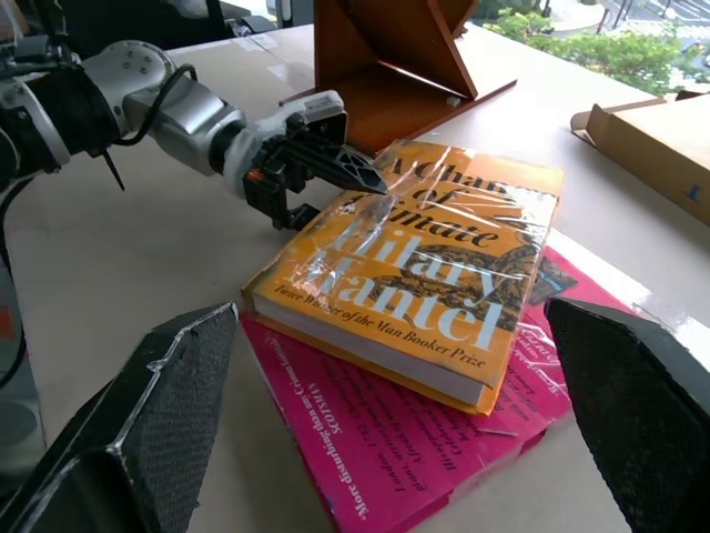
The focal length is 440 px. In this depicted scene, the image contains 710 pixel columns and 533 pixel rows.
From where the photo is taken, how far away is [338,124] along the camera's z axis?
0.34 meters

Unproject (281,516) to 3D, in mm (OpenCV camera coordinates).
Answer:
(-32, 118, 205)

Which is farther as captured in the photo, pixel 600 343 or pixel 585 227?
pixel 585 227

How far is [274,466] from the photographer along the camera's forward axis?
224 millimetres

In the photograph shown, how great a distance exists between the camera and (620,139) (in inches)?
17.50

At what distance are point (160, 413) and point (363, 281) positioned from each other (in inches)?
7.50

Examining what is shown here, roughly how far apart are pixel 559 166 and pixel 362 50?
12.22 inches

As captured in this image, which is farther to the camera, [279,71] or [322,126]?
[279,71]

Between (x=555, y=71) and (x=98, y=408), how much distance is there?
0.73m

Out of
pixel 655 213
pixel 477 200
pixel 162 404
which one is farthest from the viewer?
pixel 655 213

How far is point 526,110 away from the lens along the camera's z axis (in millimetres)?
546

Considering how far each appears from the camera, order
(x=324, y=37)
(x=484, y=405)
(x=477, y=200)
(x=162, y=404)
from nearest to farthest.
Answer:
(x=162, y=404)
(x=484, y=405)
(x=477, y=200)
(x=324, y=37)

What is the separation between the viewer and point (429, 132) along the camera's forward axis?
50.2 centimetres

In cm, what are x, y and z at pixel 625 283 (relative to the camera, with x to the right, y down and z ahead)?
(20.2, 1.3, 31.7)

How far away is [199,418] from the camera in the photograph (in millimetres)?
80

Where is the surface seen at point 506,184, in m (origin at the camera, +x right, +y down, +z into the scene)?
(0.117, -0.060, 0.324)

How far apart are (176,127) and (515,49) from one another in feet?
1.97

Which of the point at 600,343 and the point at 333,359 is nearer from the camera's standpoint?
the point at 600,343

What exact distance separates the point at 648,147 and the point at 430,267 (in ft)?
1.03

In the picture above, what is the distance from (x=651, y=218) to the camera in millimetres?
390

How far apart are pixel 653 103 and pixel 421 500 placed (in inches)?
19.92

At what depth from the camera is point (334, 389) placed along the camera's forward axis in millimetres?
226

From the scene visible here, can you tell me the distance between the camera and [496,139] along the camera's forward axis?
0.49 meters
